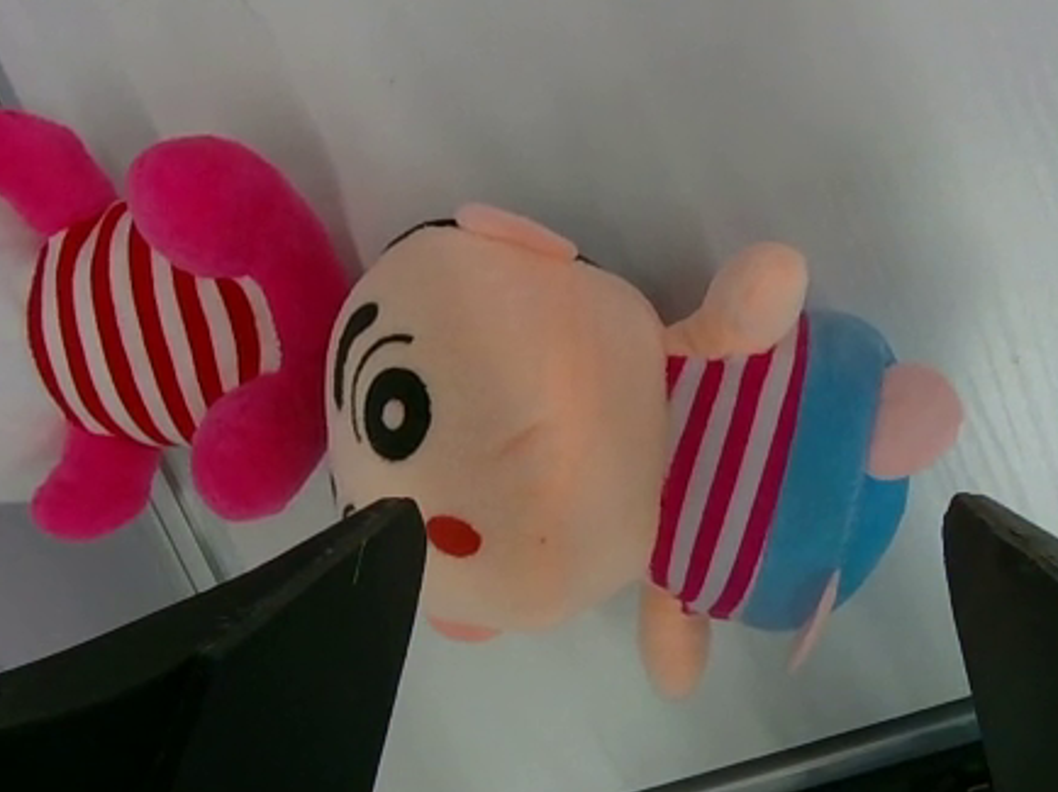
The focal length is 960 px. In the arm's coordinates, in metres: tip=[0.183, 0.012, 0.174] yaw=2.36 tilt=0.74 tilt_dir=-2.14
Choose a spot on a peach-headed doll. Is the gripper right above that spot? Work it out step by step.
Peach-headed doll: pixel (717, 459)
Going straight down, the gripper lands at: (757, 417)
Error right in the picture ≈ -0.010 m
Error up in the picture ≈ -0.010 m
Picture right, in the arm's axes = (cos(yaw), sin(yaw)) = (cos(2.36), sin(2.36)) = (-0.710, 0.704)
Picture up, in the arm's axes = (-sin(yaw), cos(yaw)) = (-0.704, -0.710)
Move = error right × picture right + error up × picture up = -0.010 × (-0.710, 0.704) + (-0.010) × (-0.704, -0.710) = (0.014, 0.000) m
New position = tip + move = (0.183, 0.012) + (0.014, 0.000) = (0.197, 0.012) m
Length of the move = √(0.014² + 0.000²) = 0.014 m
Lined up (within 0.02 m)? 0.014 < 0.02, so yes
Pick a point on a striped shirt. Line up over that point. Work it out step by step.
Striped shirt: pixel (137, 337)
Going straight down, the gripper lands at: (757, 417)
Error right in the picture ≈ -0.184 m
Error up in the picture ≈ 0.019 m
Picture right, in the arm's axes = (cos(yaw), sin(yaw)) = (cos(2.36), sin(2.36)) = (-0.710, 0.704)
Picture up, in the arm's axes = (-sin(yaw), cos(yaw)) = (-0.704, -0.710)
Move = error right × picture right + error up × picture up = -0.184 × (-0.710, 0.704) + 0.019 × (-0.704, -0.710) = (0.117, -0.143) m
New position = tip + move = (0.183, 0.012) + (0.117, -0.143) = (0.300, -0.131) m
Length of the move = √(0.117² + (-0.143)²) = 0.185 m
Lined up to begin with (within 0.02 m)? 0.185 ≥ 0.02, so no
